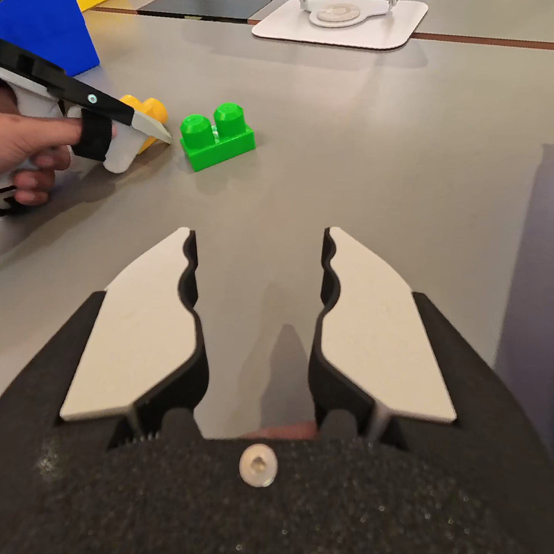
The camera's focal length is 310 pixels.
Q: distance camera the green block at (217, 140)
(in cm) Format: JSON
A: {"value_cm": 27.0}
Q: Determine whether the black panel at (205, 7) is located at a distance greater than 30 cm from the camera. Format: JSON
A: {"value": true}
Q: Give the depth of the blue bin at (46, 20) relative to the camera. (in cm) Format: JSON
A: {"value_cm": 34.6}
